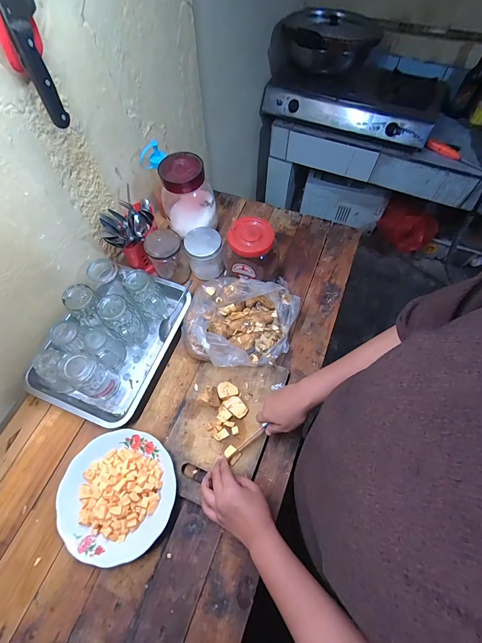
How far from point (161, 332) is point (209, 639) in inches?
21.97

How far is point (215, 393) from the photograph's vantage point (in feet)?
1.964

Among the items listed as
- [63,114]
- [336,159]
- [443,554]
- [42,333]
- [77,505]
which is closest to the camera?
[443,554]

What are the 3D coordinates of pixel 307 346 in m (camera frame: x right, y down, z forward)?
(0.155, 0.057, 0.687)

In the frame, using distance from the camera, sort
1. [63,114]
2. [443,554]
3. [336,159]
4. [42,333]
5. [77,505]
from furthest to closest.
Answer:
[336,159] > [42,333] > [77,505] > [63,114] > [443,554]

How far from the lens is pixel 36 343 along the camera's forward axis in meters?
0.654

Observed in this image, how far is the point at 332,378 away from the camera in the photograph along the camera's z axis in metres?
0.473

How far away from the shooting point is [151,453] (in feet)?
1.886

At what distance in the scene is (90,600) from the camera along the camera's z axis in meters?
0.498

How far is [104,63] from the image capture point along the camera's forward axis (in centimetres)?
57.1

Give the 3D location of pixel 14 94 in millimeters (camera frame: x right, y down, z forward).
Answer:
(-345, -347, 452)

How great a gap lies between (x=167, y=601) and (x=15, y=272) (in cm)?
63.6

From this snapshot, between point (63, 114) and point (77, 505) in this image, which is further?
point (77, 505)

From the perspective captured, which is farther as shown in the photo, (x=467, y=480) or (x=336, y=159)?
(x=336, y=159)

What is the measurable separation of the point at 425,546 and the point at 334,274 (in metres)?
0.646

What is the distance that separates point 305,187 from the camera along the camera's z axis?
163.2 cm

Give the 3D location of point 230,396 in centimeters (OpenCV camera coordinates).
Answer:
(-2.1, 15.6, 61.2)

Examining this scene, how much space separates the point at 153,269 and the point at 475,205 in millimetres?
1354

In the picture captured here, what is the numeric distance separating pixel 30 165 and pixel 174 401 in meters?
0.510

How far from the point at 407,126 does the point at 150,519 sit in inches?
59.19

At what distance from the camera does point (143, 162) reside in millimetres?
730

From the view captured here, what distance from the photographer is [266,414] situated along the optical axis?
53.7 centimetres

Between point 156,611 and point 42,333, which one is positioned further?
point 42,333
